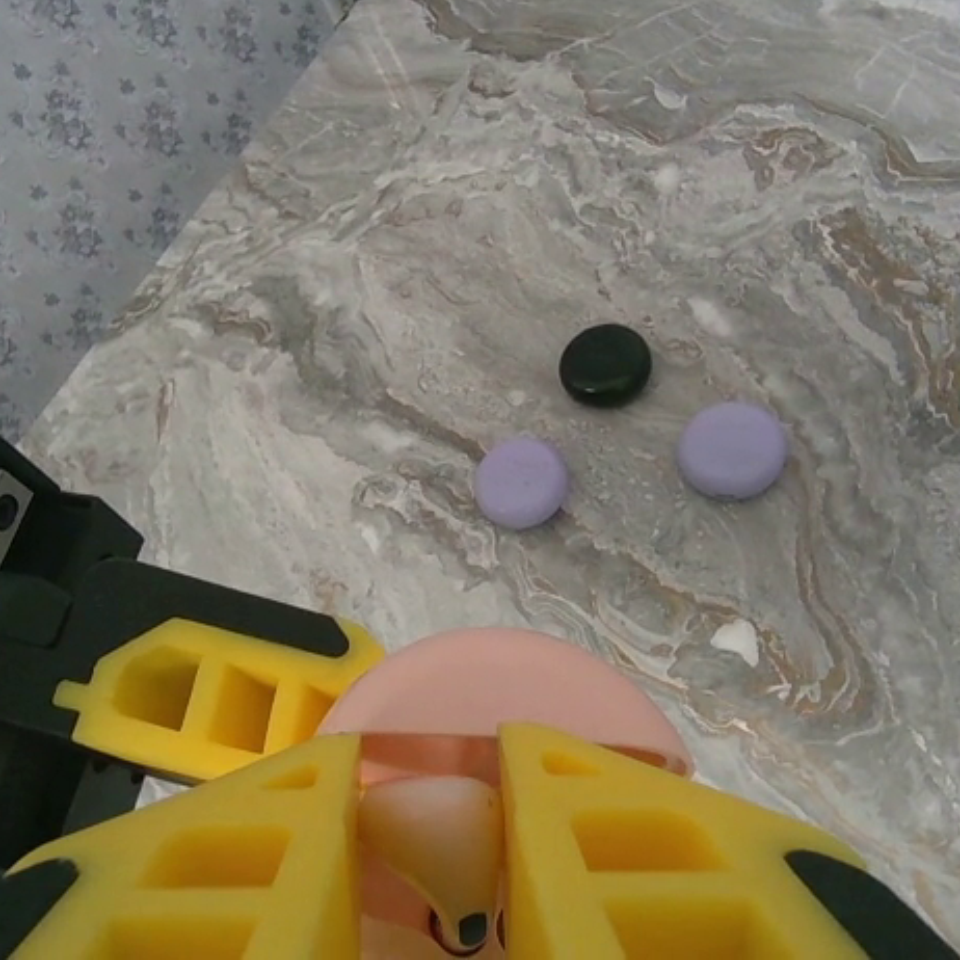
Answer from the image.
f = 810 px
the small pale pink earbud alignment move from the tool axis: right: 3 mm, then down: 5 mm
the black puck sideways distance from gripper: right: 99 mm
remaining TCP advance to the black puck: 345 mm
